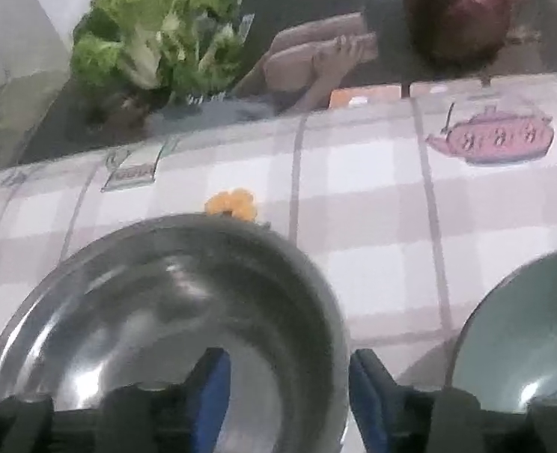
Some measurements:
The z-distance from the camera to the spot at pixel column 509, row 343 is 7.2in.
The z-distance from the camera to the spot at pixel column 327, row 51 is 19.1in.
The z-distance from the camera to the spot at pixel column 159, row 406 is 3.5in.
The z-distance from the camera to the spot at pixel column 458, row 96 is 13.6in.
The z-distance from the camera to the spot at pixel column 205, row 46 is 18.1in.
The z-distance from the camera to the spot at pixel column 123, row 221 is 13.2in.
